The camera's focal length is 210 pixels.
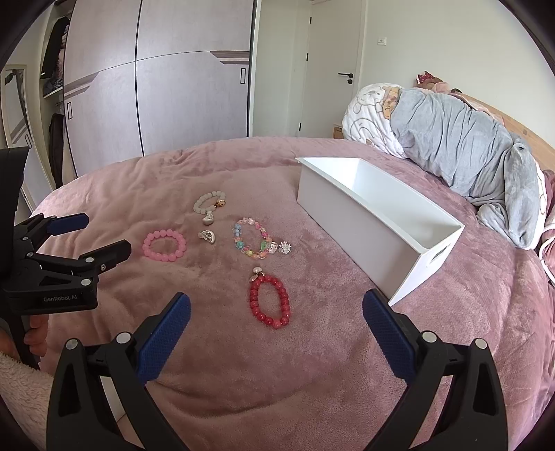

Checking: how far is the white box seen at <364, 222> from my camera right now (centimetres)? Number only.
27.2

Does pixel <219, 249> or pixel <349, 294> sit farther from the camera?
pixel <219, 249>

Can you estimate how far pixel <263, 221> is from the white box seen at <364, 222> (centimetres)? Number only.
17.1

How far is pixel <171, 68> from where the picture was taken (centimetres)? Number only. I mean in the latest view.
107.9

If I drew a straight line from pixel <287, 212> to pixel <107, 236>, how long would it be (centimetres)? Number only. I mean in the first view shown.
33.9

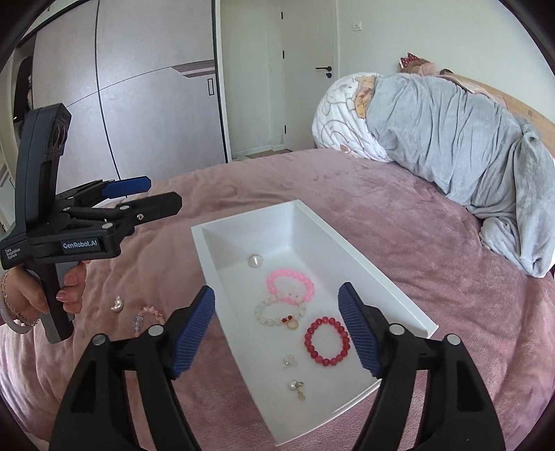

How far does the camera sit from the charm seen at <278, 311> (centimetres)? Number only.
29.4

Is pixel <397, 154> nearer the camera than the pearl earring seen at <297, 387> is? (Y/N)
N

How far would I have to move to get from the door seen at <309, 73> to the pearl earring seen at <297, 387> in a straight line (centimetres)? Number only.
223.7

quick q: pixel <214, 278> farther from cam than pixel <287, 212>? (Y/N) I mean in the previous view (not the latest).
N

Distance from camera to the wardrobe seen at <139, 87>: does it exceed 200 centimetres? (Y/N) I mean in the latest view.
N

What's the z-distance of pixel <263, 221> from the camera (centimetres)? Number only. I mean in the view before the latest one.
36.9

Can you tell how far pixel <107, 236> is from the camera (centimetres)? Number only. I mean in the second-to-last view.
29.1

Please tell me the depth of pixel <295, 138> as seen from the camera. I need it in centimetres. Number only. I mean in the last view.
228.4

